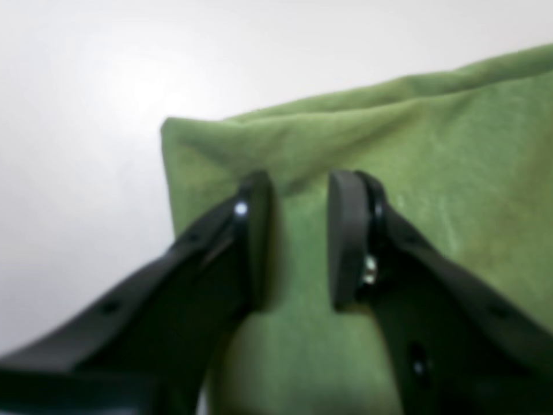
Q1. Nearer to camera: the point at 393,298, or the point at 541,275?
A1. The point at 393,298.

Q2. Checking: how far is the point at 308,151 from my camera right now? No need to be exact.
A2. About 0.13 meters.

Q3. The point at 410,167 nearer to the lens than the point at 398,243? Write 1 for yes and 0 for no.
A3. 0

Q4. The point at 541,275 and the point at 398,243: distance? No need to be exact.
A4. About 0.08 meters.

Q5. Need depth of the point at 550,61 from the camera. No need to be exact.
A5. About 0.14 meters.

